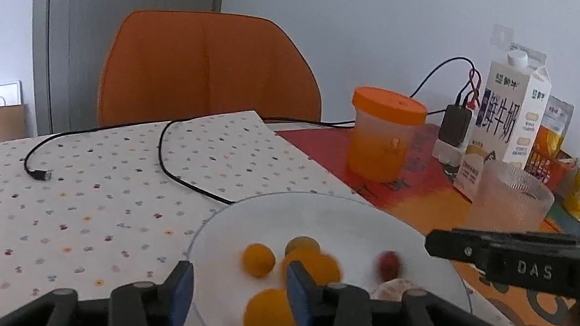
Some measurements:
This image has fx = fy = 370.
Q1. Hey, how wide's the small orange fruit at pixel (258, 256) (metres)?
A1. It's about 0.025 m across.

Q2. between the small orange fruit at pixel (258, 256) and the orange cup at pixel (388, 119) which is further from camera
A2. the orange cup

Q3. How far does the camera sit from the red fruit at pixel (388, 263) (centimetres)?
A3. It's 28.5 cm away.

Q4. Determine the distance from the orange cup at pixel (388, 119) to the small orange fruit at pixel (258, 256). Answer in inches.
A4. 10.1 in

